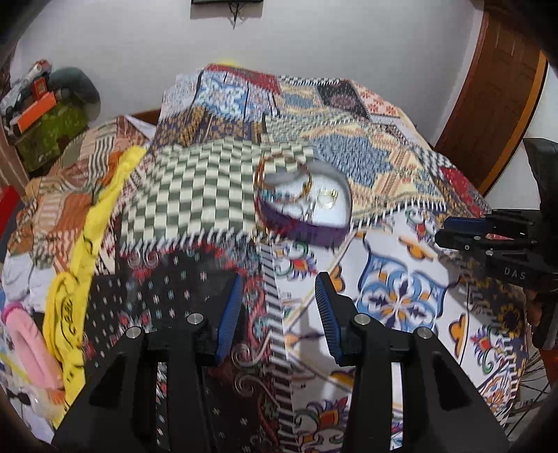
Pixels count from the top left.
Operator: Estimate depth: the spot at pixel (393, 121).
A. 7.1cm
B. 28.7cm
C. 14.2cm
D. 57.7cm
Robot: D
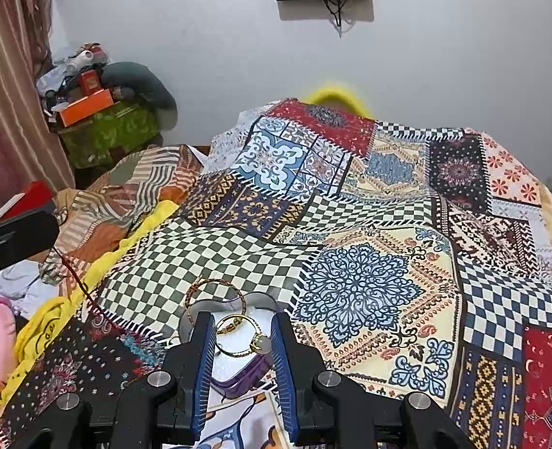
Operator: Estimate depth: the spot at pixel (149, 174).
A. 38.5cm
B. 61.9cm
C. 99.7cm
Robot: C
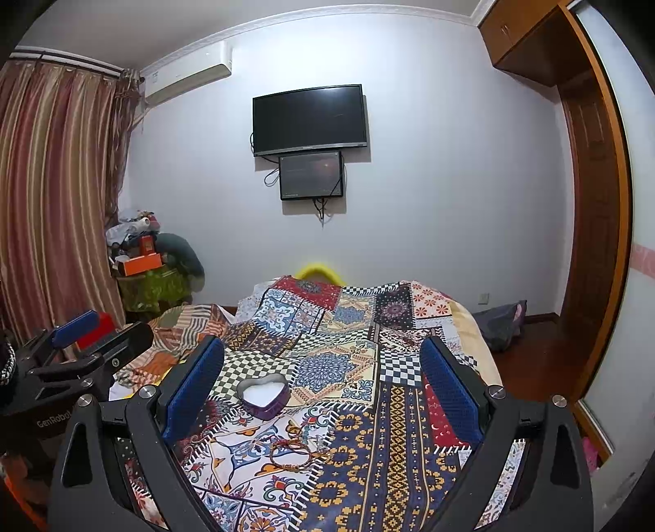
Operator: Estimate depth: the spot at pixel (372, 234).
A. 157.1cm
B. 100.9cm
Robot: A
